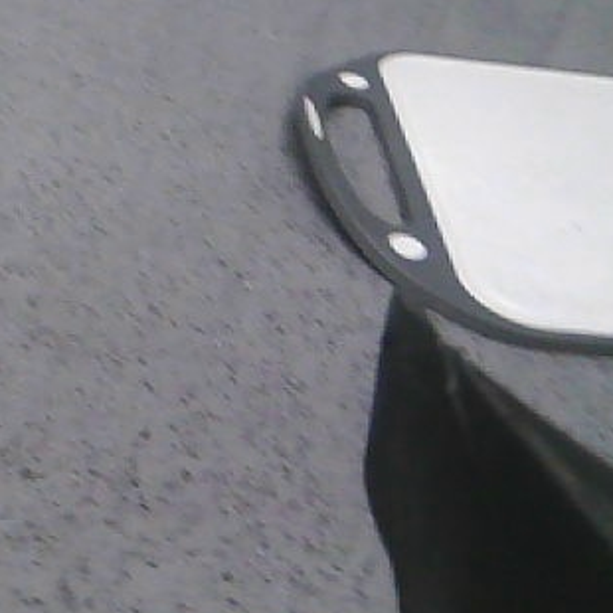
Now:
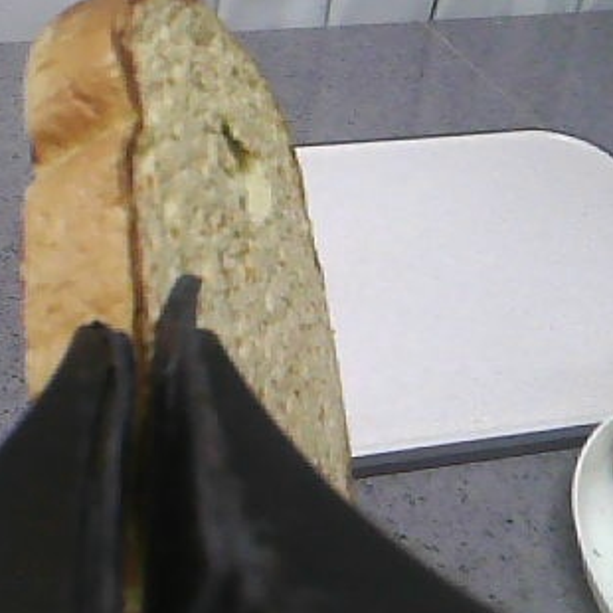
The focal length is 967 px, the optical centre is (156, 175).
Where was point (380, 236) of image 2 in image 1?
out of view
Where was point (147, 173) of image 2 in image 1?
out of view
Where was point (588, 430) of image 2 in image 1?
out of view
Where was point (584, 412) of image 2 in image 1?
out of view
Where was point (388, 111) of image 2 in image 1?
out of view
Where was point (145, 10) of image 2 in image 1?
out of view
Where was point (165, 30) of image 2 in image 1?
out of view
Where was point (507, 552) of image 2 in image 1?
out of view
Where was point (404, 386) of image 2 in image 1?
out of view
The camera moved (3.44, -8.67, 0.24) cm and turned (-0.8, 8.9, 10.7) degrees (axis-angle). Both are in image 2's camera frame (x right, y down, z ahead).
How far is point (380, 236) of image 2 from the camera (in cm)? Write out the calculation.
Match in image 1: out of view, so can't triangulate
Depth ≈ 53.0 cm
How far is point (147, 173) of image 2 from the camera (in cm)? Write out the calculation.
Match in image 1: out of view, so can't triangulate
Depth ≈ 13.2 cm
